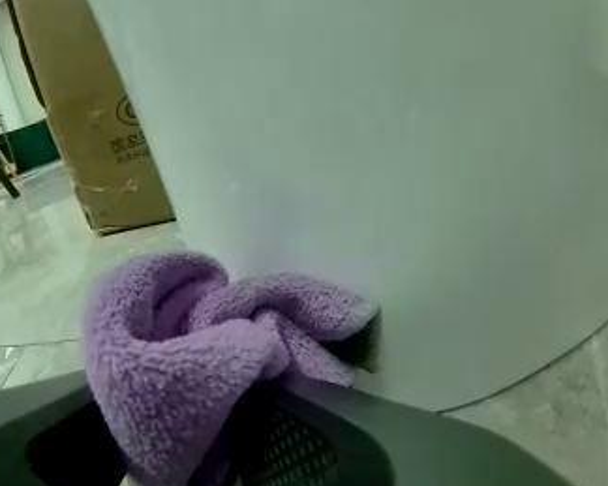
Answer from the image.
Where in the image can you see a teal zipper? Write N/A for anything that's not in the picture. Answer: N/A
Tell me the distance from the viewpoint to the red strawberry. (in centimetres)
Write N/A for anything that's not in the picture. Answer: N/A
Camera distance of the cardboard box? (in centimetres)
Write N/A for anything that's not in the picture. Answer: About 26.3 cm.
